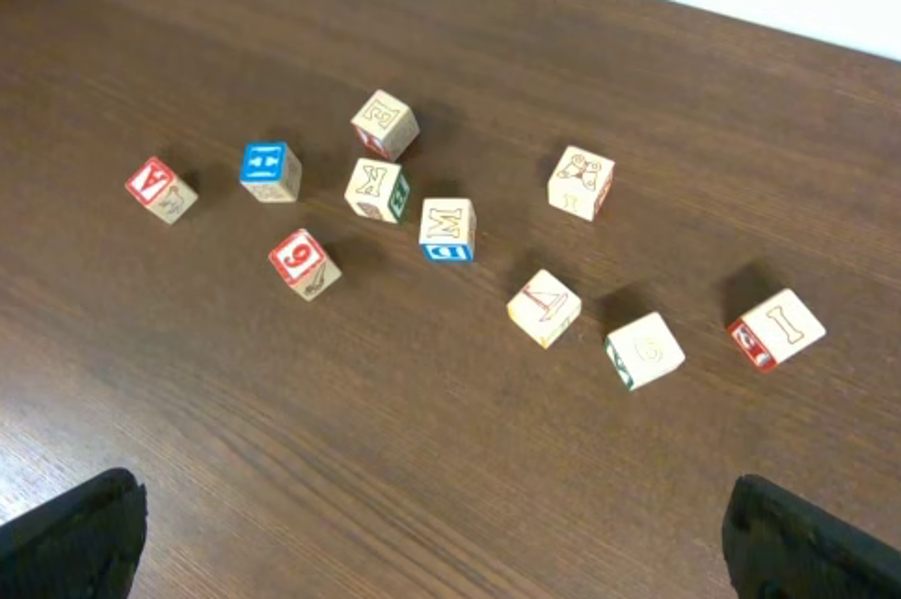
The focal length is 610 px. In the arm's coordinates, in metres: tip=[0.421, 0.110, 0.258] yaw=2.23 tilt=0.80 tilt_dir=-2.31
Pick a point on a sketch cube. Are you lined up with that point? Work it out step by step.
Sketch cube: at (579, 181)
Going straight down, the gripper lands at: (514, 505)
Offset right in the image ≈ 0.049 m
Offset up in the image ≈ 0.184 m
Image right, in the arm's axes = (cos(yaw), sin(yaw)) = (cos(2.23), sin(2.23)) = (-0.612, 0.790)
Image up, in the arm's axes = (-sin(yaw), cos(yaw)) = (-0.790, -0.612)
Move = offset right × image right + offset up × image up = 0.049 × (-0.612, 0.790) + 0.184 × (-0.790, -0.612) = (-0.175, -0.074) m
Goal = tip + move = (0.421, 0.110) + (-0.175, -0.074) = (0.246, 0.036) m
Length of the move = √((-0.175)² + (-0.074)²) = 0.190 m
Lined up (within 0.02 m)? 0.190 ≥ 0.02, so no
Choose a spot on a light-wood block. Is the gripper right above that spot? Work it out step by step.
Light-wood block: at (162, 192)
Going straight down, the gripper lands at: (514, 505)
Offset right in the image ≈ -0.234 m
Offset up in the image ≈ 0.206 m
Image right, in the arm's axes = (cos(yaw), sin(yaw)) = (cos(2.23), sin(2.23)) = (-0.612, 0.790)
Image up, in the arm's axes = (-sin(yaw), cos(yaw)) = (-0.790, -0.612)
Move = offset right × image right + offset up × image up = -0.234 × (-0.612, 0.790) + 0.206 × (-0.790, -0.612) = (-0.020, -0.311) m
Goal = tip + move = (0.421, 0.110) + (-0.020, -0.311) = (0.401, -0.201) m
Length of the move = √((-0.020)² + (-0.311)²) = 0.312 m
Lined up (within 0.02 m)? 0.312 ≥ 0.02, so no
